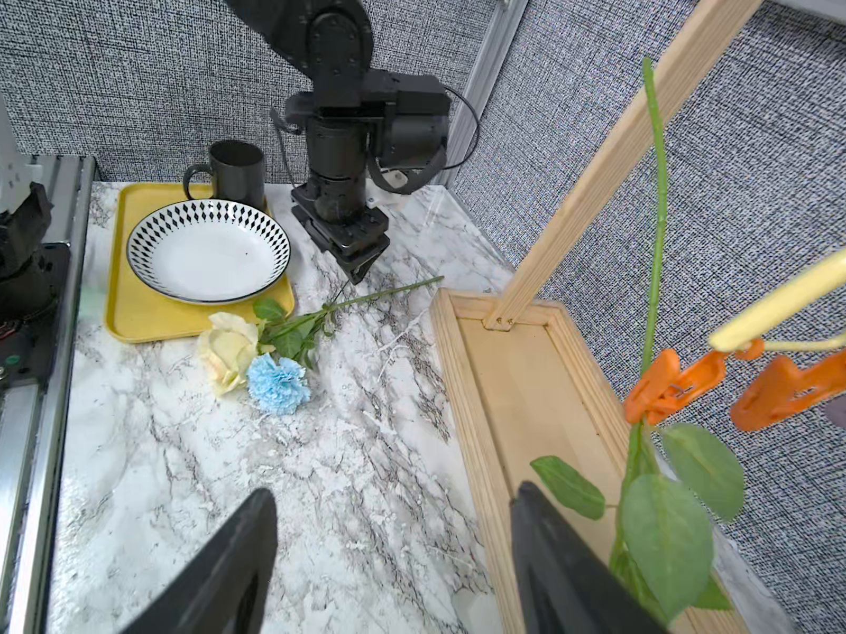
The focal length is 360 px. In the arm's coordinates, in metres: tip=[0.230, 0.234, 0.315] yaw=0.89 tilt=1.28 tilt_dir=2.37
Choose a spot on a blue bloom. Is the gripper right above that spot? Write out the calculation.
Blue bloom: pixel (279, 392)
Where the gripper would land: below the picture
Error right in the picture ~ -0.059 m
Error up in the picture ~ 0.188 m
Picture right, in the arm's axes = (cos(yaw), sin(yaw)) = (cos(0.89), sin(0.89)) = (0.629, 0.777)
Picture up, in the arm's axes = (-sin(yaw), cos(yaw)) = (-0.777, 0.629)
Move = error right * picture right + error up * picture up = -0.059 * (0.629, 0.777) + 0.188 * (-0.777, 0.629) = (-0.183, 0.072) m
Goal = tip + move = (0.230, 0.234) + (-0.183, 0.072) = (0.047, 0.306) m
Distance to move = sqrt((-0.183)**2 + 0.072**2) = 0.197 m
Lined up (within 0.02 m)? 0.197 >= 0.02, so no
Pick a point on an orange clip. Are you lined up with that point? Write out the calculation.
Orange clip: pixel (787, 390)
Where the gripper would land: below the picture
Error right in the picture ~ 0.212 m
Error up in the picture ~ 0.074 m
Picture right, in the arm's axes = (cos(yaw), sin(yaw)) = (cos(0.89), sin(0.89)) = (0.629, 0.777)
Picture up, in the arm's axes = (-sin(yaw), cos(yaw)) = (-0.777, 0.629)
Move = error right * picture right + error up * picture up = 0.212 * (0.629, 0.777) + 0.074 * (-0.777, 0.629) = (0.076, 0.211) m
Goal = tip + move = (0.230, 0.234) + (0.076, 0.211) = (0.306, 0.445) m
Distance to move = sqrt(0.076**2 + 0.211**2) = 0.224 m
Lined up (within 0.02 m)? 0.224 >= 0.02, so no
